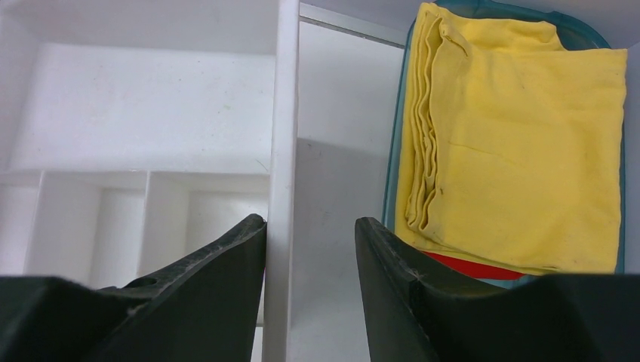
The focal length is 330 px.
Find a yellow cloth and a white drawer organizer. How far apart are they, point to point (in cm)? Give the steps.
Yellow cloth: pixel (507, 204), depth ≈ 34.4 cm
White drawer organizer: pixel (140, 116), depth ≈ 19.4 cm
Gap across the image ≈ 31.3 cm
Depth gap = 34.4 − 19.4 = 15.0 cm
Straight-line distance = √(gap across the image² + depth gap²) = √(31.3² + 15.0²) = 34.7 cm
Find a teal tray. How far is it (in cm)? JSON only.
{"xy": [580, 38], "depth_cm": 37.3}
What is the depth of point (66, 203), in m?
0.16
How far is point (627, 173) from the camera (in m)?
0.35
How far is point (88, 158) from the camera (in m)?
0.19
